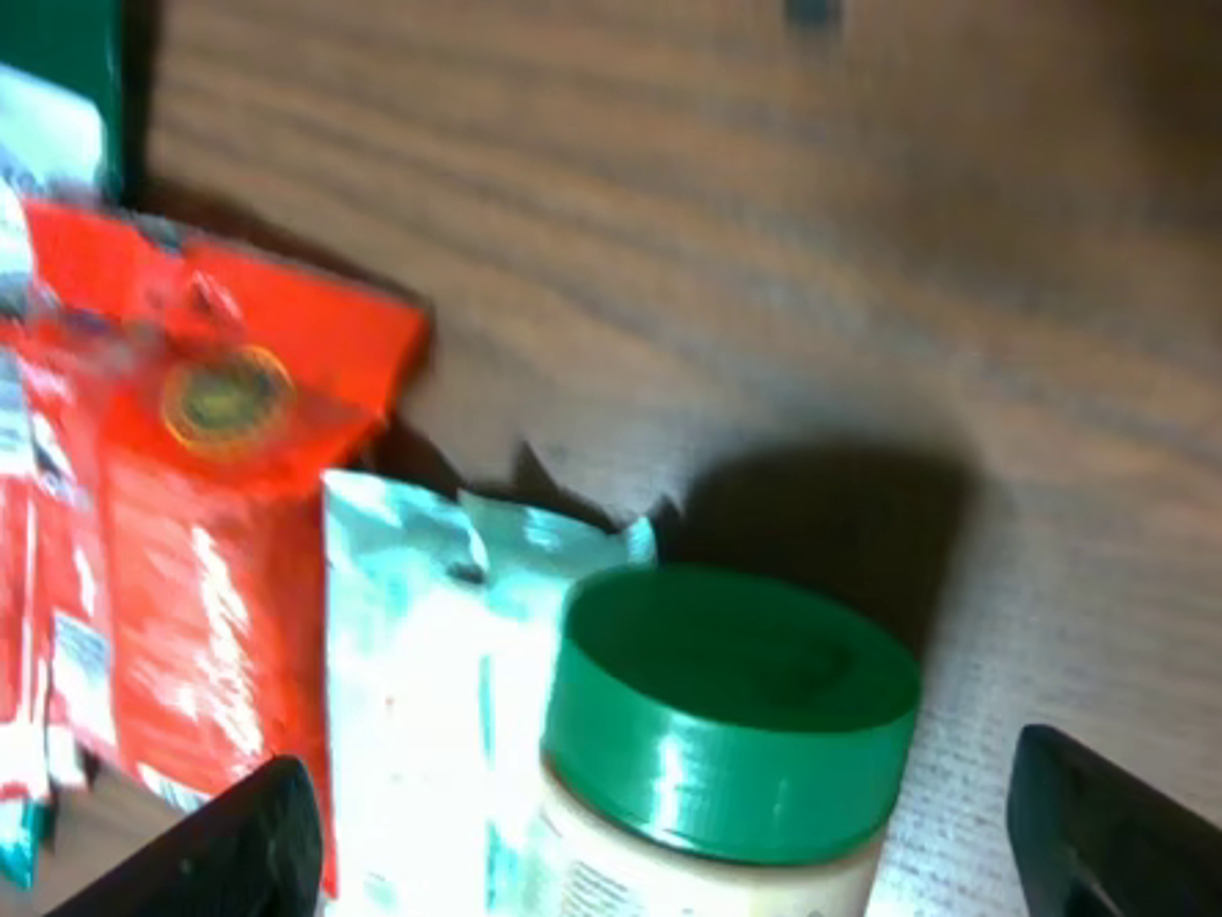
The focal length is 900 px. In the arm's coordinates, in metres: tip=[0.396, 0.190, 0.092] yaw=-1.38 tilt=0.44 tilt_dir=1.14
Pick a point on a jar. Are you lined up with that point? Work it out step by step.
Jar: pixel (733, 706)
Where the gripper would land: (792, 613)
Error right in the picture: about -0.002 m
Error up in the picture: about -0.006 m
Picture right, in the arm's axes = (cos(yaw), sin(yaw)) = (cos(-1.38), sin(-1.38)) = (0.190, -0.982)
Picture up, in the arm's axes = (-sin(yaw), cos(yaw)) = (0.982, 0.190)
Move = error right * picture right + error up * picture up = -0.002 * (0.190, -0.982) + (-0.006) * (0.982, 0.190) = (-0.006, 0.001) m
New position = tip + move = (0.396, 0.190) + (-0.006, 0.001) = (0.390, 0.191) m
Distance to move = sqrt((-0.006)^2 + 0.001^2) = 0.006 m
Lined up (within 0.02 m)? 0.006 < 0.02, so yes
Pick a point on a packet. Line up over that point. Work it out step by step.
Packet: pixel (458, 574)
Where the gripper would land: (792, 613)
Error right in the picture: about -0.075 m
Error up in the picture: about -0.001 m
Picture right, in the arm's axes = (cos(yaw), sin(yaw)) = (cos(-1.38), sin(-1.38)) = (0.190, -0.982)
Picture up, in the arm's axes = (-sin(yaw), cos(yaw)) = (0.982, 0.190)
Move = error right * picture right + error up * picture up = -0.075 * (0.190, -0.982) + (-0.001) * (0.982, 0.190) = (-0.015, 0.073) m
New position = tip + move = (0.396, 0.190) + (-0.015, 0.073) = (0.381, 0.263) m
Distance to move = sqrt((-0.015)^2 + 0.073^2) = 0.075 m
Already lined up (within 0.02 m)? 0.075 >= 0.02, so no
